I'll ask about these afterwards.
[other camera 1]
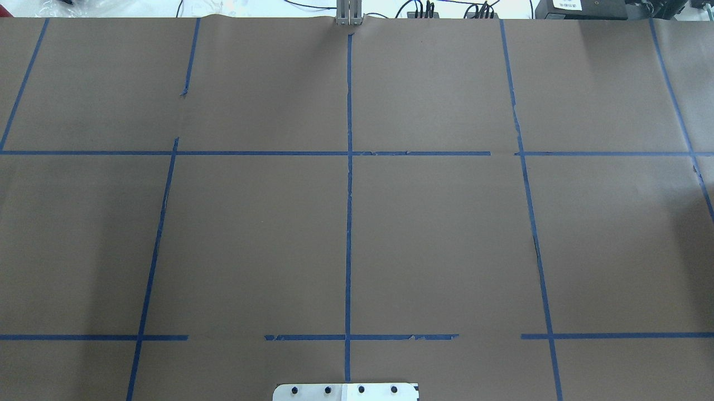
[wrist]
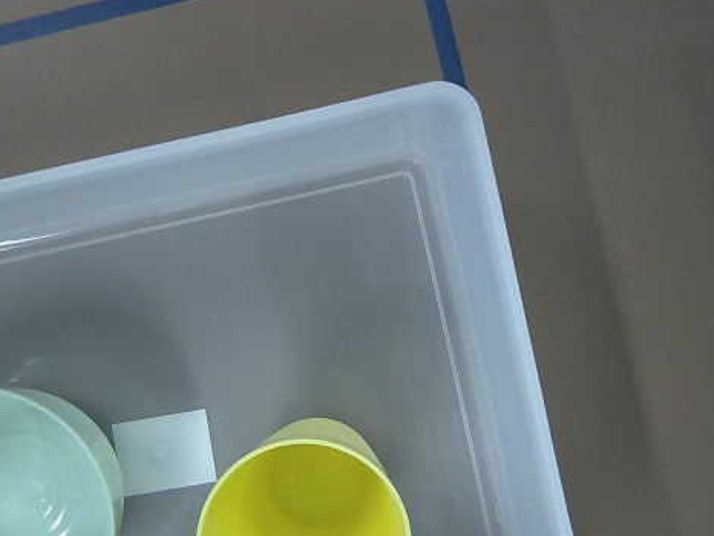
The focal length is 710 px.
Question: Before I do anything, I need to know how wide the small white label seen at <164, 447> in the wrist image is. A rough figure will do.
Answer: 0.04 m.

